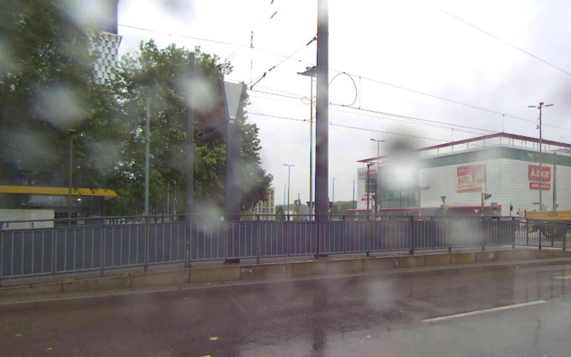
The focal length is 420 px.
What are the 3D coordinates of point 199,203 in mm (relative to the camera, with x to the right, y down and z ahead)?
(-7609, 2188, 37800)

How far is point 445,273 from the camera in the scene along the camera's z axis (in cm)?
968

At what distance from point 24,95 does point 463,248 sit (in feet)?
99.8

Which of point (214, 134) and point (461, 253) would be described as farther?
point (461, 253)

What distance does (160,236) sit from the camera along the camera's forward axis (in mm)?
7621

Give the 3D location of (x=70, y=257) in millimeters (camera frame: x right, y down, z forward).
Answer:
(-3483, 1249, 6981)

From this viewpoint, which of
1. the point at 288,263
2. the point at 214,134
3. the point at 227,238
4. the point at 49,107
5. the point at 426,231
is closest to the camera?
the point at 227,238

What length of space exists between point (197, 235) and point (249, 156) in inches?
1256

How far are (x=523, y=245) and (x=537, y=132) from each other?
41655 mm

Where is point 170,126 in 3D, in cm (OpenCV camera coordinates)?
(-942, -409, 3567)

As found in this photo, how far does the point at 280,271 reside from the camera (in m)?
8.55

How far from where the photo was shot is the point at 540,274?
1311 cm

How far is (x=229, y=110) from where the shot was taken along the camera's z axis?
875 centimetres

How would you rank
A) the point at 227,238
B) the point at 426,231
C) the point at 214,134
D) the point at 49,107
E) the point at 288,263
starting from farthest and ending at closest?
the point at 49,107 > the point at 426,231 > the point at 214,134 > the point at 288,263 > the point at 227,238

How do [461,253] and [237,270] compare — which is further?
[461,253]

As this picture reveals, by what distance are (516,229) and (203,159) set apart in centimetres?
2660

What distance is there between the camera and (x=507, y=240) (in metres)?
12.4

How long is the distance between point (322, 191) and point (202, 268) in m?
3.35

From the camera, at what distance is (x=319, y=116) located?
32.6ft

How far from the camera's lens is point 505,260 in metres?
11.4

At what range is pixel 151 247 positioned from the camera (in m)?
7.58

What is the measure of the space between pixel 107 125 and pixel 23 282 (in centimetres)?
2851

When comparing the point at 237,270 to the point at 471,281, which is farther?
the point at 471,281
